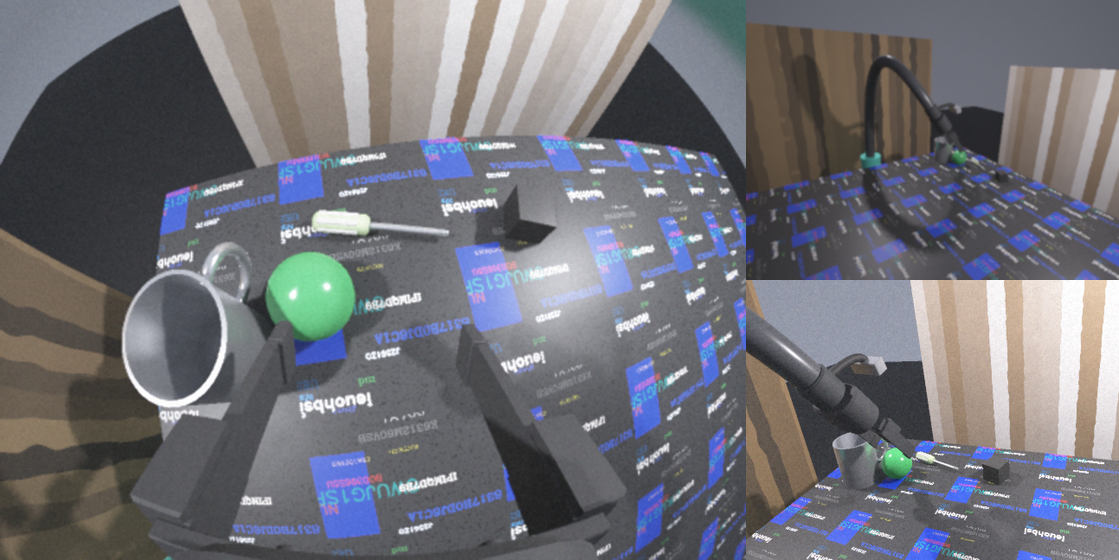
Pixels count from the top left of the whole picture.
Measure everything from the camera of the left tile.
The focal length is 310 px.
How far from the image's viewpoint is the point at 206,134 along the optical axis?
142.2cm

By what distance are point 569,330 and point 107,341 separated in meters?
0.78

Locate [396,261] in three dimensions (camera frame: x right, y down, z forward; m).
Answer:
(0.021, -0.016, 0.275)

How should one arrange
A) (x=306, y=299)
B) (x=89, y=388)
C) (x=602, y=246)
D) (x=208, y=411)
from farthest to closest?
(x=89, y=388), (x=602, y=246), (x=208, y=411), (x=306, y=299)

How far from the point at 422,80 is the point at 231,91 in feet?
1.34

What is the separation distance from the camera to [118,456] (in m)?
0.41

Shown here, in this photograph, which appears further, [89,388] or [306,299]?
[89,388]

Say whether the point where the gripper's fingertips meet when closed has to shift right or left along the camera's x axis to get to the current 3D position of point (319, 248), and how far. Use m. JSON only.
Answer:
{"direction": "left", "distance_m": 0.050}

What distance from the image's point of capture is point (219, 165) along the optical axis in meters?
1.34

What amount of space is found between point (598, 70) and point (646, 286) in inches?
26.88

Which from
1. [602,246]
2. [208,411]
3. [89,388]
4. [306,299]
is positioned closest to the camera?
[306,299]

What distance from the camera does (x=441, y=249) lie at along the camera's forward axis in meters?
0.28

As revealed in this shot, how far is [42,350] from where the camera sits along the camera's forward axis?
30.0 centimetres

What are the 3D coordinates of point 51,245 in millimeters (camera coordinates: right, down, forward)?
(-2091, -223, 1250)

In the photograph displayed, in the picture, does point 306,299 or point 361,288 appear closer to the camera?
point 306,299

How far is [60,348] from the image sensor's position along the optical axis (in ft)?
1.13

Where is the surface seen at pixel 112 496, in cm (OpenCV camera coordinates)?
(-50.0, 41.6, 34.5)

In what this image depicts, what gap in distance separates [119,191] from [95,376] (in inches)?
57.83

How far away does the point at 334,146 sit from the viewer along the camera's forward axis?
75.8 cm

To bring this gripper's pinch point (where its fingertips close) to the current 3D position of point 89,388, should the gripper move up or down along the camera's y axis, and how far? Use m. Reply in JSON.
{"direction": "down", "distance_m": 0.175}

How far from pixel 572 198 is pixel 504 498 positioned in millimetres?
316

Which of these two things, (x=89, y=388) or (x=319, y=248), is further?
(x=89, y=388)

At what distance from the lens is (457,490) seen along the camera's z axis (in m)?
0.21

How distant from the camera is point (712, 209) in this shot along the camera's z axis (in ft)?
0.99

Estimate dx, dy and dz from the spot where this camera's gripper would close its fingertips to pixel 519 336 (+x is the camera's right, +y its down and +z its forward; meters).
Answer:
(0.127, 0.018, 0.103)

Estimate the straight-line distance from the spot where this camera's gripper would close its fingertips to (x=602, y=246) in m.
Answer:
0.29

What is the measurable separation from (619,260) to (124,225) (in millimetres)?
1879
